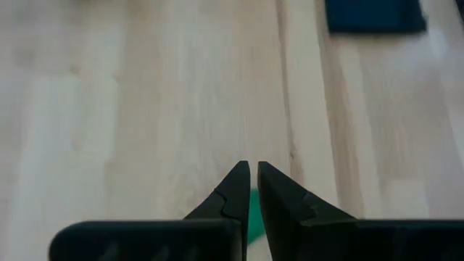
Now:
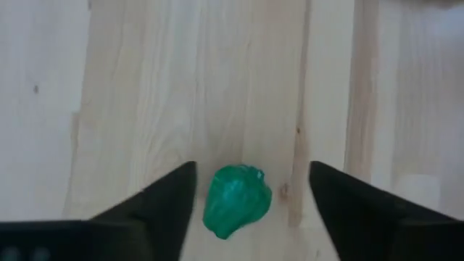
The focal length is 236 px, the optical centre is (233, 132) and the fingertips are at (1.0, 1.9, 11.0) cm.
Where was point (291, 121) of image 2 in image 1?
[284, 148]
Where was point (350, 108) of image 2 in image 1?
[331, 131]
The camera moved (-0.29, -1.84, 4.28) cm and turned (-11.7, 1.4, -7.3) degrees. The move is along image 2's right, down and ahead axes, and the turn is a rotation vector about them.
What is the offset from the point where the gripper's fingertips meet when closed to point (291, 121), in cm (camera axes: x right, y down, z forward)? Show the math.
Match in image 1: (284, 148)
Lens distortion: small
Without the rotation = (284, 148) rotated by (11.7, -1.4, 7.3) degrees = (279, 106)
Shift in y = 106 - 121 = -15 px
Pixels from centre = 106 - 132 = -26 px
Depth = (focal length * move down - pixels from centre * move ahead) / shift = (236 * (-1.84) - (-26) * 4.28) / (-15) = (-434.24 - (-111.28)) / (-15) = -322.96 / (-15) = 21.5 cm
Right of the camera = (x - centre x) * depth / focal length = (291 - 233) * 21.5 / 236 = 5.3 cm
Down from the camera = (y - centre y) * depth / focal length = (121 - 132) * 21.5 / 236 = -1.0 cm
Offset = (right, down, depth) - fingertips = (5.3, -1.0, 21.5) - (1.0, 1.9, 11.0) = (4.3, -2.9, 10.5) cm
Between the fingers? no
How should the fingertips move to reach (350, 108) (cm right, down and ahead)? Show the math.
Match in image 1: (331, 131)
Lens distortion: small
Without the rotation = (331, 131) rotated by (11.7, -1.4, 7.3) degrees = (328, 95)
Shift in x = 328 - 350 = -22 px
Pixels from centre = 328 - 233 = 95 px
Depth = (focal length * move right - pixels from centre * move ahead) / shift = (236 * (-0.29) - 95 * 4.28) / (-22) = (-68.44 - 406.6) / (-22) = -475.04 / (-22) = 21.6 cm
Right of the camera = (x - centre x) * depth / focal length = (350 - 233) * 21.6 / 236 = 10.7 cm
Down from the camera = (y - centre y) * depth / focal length = (108 - 132) * 21.6 / 236 = -2.2 cm
Offset = (right, down, depth) - fingertips = (10.7, -2.2, 21.6) - (1.0, 1.9, 11.0) = (9.7, -4.1, 10.6) cm
Between the fingers? no
